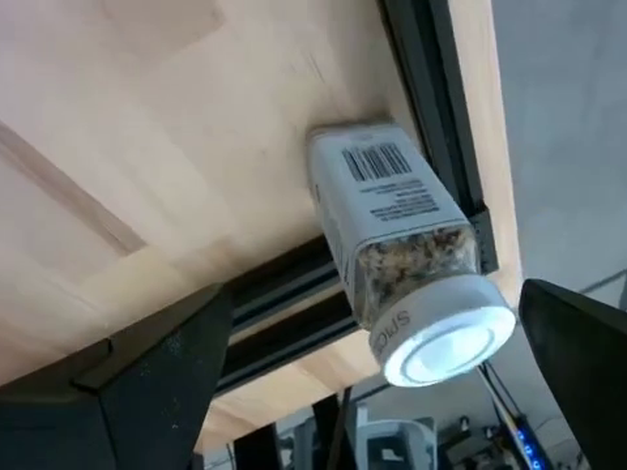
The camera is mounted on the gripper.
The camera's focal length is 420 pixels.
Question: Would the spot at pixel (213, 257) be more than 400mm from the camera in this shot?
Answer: No.

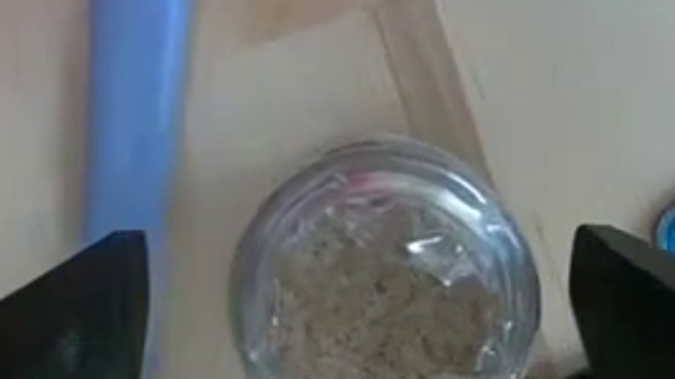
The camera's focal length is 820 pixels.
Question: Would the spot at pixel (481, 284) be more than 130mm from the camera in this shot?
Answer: No.

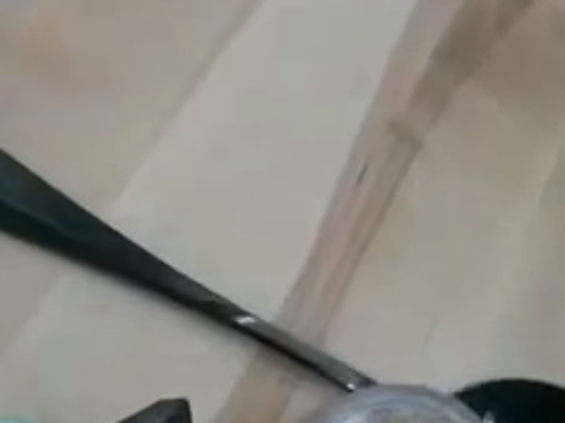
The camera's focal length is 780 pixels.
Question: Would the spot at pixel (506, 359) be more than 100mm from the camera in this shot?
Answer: Yes.

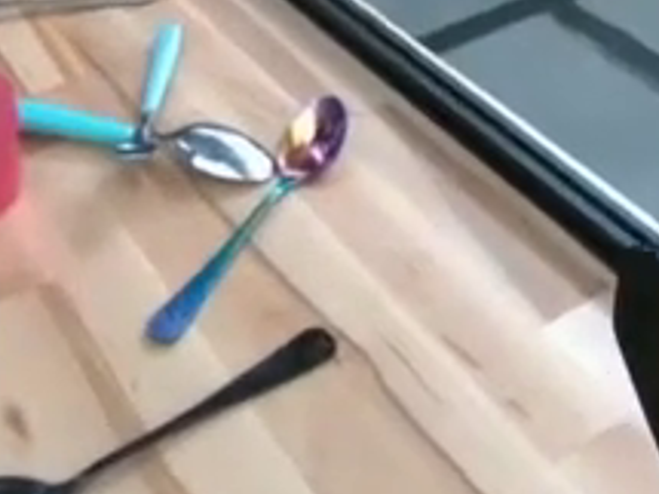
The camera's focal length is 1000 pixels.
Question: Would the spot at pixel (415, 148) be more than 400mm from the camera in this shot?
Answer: Yes.

